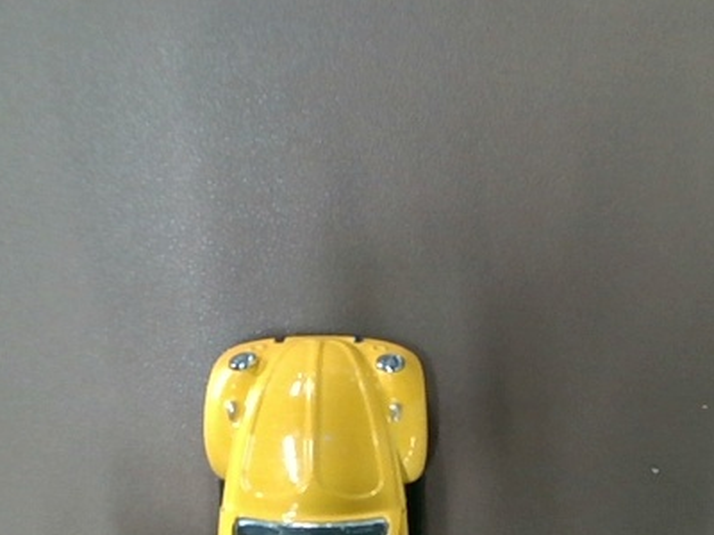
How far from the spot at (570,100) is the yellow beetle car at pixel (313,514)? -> 10.7 centimetres
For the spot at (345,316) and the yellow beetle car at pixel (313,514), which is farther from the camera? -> The spot at (345,316)
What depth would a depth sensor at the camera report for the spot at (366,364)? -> 14.2 centimetres
